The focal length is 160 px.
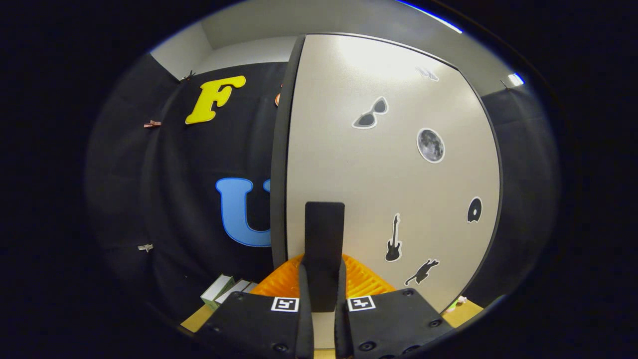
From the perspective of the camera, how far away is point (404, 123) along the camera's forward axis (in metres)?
0.148

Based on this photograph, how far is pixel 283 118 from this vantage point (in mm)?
144

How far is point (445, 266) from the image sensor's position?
14.9 cm

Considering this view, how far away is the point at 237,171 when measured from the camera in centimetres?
55.6

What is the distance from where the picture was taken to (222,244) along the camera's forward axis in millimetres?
546

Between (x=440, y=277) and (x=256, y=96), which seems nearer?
(x=440, y=277)

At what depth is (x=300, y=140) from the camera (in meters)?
0.144

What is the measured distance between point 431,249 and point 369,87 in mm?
228

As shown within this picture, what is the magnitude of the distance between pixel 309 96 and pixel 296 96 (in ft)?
0.045

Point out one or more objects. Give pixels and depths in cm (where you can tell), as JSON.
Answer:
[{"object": "table", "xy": [197, 319]}, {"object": "cabinet door", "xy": [394, 164], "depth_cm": 14.7}]

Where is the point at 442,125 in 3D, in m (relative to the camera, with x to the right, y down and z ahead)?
(0.150, -0.087, 0.151)

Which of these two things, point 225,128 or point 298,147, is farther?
point 225,128

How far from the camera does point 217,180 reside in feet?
1.796

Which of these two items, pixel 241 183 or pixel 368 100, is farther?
pixel 241 183

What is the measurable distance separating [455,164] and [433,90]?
0.126 meters

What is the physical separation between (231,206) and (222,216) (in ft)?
0.221

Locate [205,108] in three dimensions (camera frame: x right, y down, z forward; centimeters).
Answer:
(-55.9, -42.1, 54.0)

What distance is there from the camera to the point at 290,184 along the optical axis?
14.3 cm
